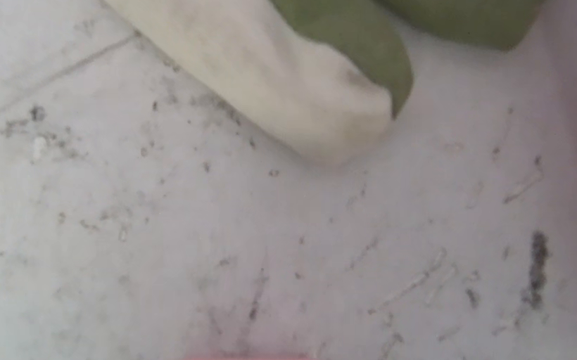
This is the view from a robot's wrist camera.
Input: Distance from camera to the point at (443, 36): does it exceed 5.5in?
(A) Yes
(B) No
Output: (B)
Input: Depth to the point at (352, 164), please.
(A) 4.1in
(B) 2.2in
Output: (A)
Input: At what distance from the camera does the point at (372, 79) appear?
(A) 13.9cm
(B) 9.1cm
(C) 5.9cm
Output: (B)
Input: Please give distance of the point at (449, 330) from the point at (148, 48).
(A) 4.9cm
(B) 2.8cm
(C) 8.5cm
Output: (C)
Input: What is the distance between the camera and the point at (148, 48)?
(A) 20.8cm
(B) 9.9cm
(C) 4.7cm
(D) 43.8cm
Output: (B)
